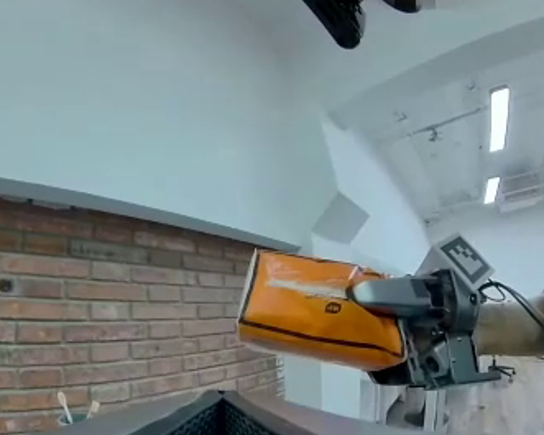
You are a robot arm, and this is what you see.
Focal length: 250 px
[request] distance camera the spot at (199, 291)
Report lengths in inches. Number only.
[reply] 32.0
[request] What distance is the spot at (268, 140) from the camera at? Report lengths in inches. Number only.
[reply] 47.2
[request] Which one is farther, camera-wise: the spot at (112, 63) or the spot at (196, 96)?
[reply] spot at (196, 96)
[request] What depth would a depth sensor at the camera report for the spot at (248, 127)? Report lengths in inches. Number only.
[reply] 43.8
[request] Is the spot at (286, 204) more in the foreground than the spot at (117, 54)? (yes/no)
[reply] No.
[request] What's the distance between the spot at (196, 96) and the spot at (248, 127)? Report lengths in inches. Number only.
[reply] 10.9
